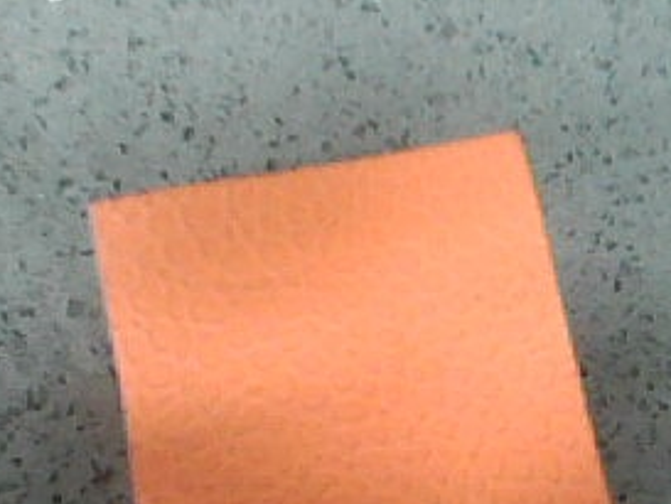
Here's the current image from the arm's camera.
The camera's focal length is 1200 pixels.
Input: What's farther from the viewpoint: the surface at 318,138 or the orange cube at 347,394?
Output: the surface at 318,138
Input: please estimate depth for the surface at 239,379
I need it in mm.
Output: 150 mm
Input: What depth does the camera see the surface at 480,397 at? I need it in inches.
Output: 6.0 in
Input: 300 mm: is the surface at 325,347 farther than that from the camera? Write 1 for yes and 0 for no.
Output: 0
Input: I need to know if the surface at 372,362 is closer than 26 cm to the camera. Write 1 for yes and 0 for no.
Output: 1
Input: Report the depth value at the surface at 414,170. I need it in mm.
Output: 161 mm
